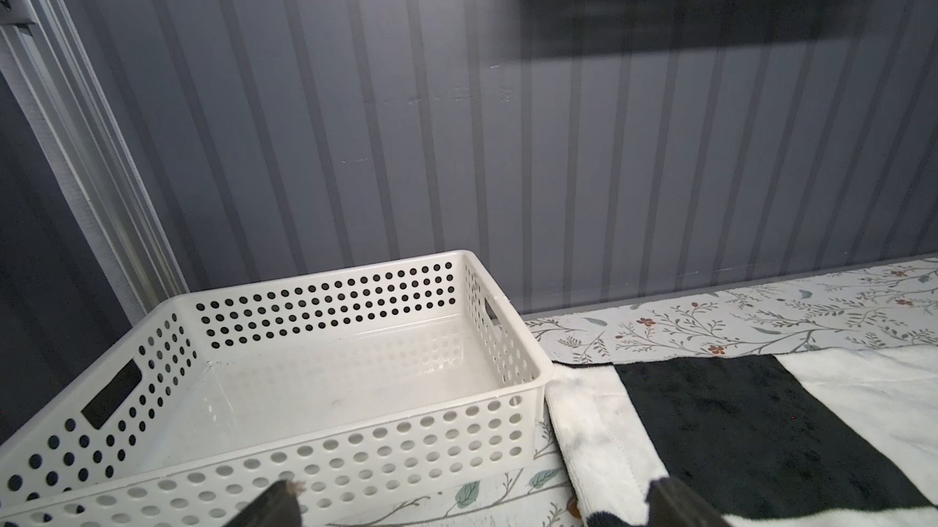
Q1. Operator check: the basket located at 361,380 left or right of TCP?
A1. left

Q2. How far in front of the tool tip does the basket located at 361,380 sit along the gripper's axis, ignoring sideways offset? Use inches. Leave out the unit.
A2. 9.1

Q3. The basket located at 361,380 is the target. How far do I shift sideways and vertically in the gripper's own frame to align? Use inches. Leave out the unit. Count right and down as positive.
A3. (-4.4, 6.2)

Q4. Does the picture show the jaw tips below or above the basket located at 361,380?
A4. below

